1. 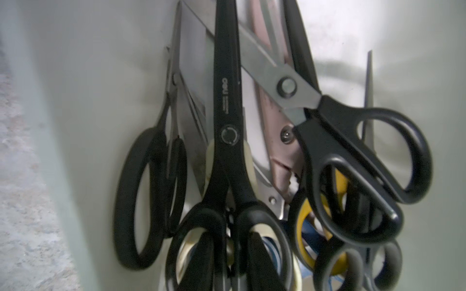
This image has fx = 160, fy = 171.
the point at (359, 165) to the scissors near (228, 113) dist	2.6 inches
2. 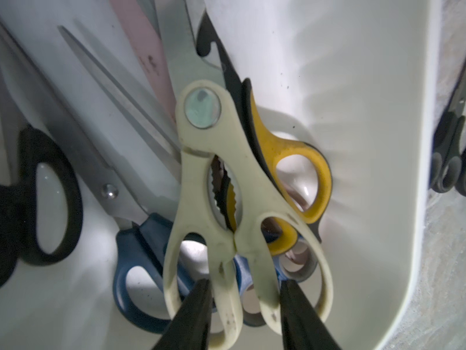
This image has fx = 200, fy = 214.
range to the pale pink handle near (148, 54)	3.7 inches
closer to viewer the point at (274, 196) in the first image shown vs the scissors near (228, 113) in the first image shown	the scissors near (228, 113) in the first image shown
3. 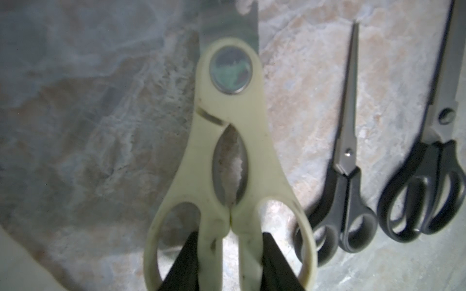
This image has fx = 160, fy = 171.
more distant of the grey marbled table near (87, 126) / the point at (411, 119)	the point at (411, 119)
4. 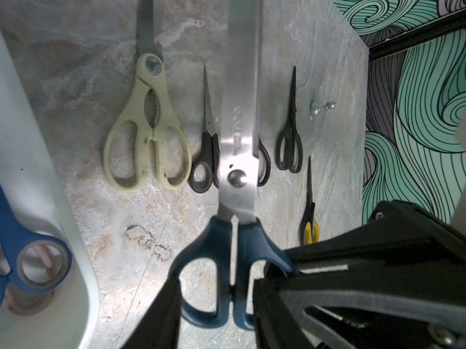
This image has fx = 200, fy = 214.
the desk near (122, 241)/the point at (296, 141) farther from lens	the point at (296, 141)
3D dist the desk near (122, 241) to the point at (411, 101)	31.0 inches
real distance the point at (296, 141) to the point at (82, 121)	12.5 inches
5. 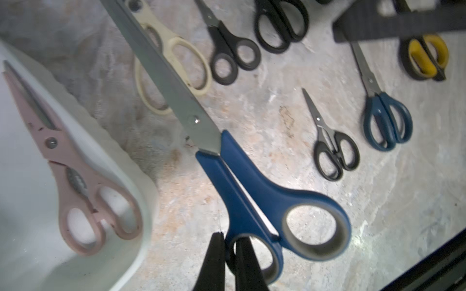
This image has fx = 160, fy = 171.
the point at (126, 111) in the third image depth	2.9 inches
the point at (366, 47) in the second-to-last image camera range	24.3 inches
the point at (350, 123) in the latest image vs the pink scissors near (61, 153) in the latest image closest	the pink scissors near (61, 153) in the latest image
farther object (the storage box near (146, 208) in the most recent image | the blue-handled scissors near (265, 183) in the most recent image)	the storage box
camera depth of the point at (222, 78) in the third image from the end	2.6 inches
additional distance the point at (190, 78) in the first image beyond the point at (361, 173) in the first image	0.9 inches
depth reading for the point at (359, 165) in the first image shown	3.0 inches
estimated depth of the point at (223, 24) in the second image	3.8 inches
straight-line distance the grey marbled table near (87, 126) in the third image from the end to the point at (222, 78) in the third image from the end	2.5 inches
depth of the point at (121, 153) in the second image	4.0 inches
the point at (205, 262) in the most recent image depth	2.8 inches
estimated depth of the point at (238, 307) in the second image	3.7 inches
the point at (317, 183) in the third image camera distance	4.2 inches
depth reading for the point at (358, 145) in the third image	4.3 inches
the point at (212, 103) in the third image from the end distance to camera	2.7 inches
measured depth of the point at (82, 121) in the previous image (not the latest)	5.9 inches
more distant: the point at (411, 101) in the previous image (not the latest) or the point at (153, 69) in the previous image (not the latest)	the point at (411, 101) in the previous image (not the latest)
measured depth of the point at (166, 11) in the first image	3.6 inches
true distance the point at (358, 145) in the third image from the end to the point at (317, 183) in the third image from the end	1.4 inches
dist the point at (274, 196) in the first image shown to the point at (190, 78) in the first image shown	3.5 inches
